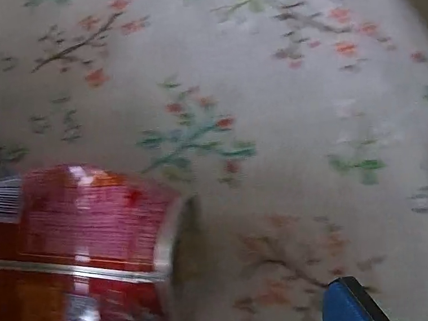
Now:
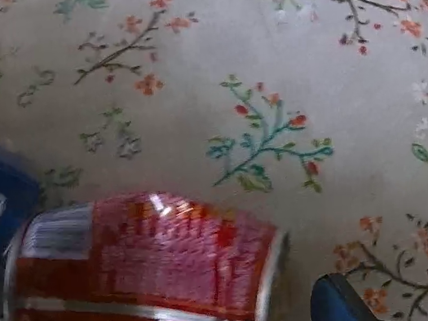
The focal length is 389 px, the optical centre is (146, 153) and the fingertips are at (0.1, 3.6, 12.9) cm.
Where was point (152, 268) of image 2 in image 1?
[72, 230]
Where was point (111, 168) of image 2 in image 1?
[53, 150]
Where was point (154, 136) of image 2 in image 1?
[94, 124]
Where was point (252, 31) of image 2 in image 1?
[196, 39]
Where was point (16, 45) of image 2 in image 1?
out of view
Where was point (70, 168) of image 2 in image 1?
[18, 147]
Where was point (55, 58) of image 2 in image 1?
[18, 47]
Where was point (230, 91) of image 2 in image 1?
[168, 91]
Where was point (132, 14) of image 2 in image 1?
[92, 14]
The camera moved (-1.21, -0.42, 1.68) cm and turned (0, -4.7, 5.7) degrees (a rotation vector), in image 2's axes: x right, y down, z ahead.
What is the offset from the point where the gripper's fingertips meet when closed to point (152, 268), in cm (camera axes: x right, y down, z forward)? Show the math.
Same point in image 1: (72, 230)
Lens distortion: small
With the camera's turn undone = (72, 230) rotated by (0, 4.7, -5.7) degrees = (112, 234)
Parallax in x = 112 - 152 = -40 px
Pixels from centre = 112 - 146 = -34 px
Depth = (focal length × move right - pixels from centre × move ahead) / parallax = (389 × (-1.21) - (-34) × 1.68) / (-40) = (-470.69 - (-57.12)) / (-40) = -413.57 / (-40) = 10.3 cm
Right of the camera = (x - centre x) × depth / focal length = (152 - 146) × 10.3 / 389 = 0.2 cm
Down from the camera = (y - centre y) × depth / focal length = (268 - 153) × 10.3 / 389 = 3.0 cm
From the fingertips = (right, down, depth) - fingertips = (0.2, 3.0, 10.3) - (0.1, 3.6, 12.9) = (0.1, -0.6, -2.6) cm
Between the fingers? maybe
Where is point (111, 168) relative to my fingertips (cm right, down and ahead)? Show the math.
Same point in image 1: (53, 150)
Lens distortion: too large to triangulate
Depth ≈ 14.2 cm
Right of the camera = (x - centre x) × depth / focal length = (111 - 146) × 14.2 / 389 = -1.3 cm
Down from the camera = (y - centre y) × depth / focal length = (168 - 153) × 14.2 / 389 = 0.5 cm
From the fingertips = (right, down, depth) - fingertips = (-1.3, 0.5, 14.2) - (0.1, 3.6, 12.9) = (-1.4, -3.1, 1.3) cm
Between the fingers? no
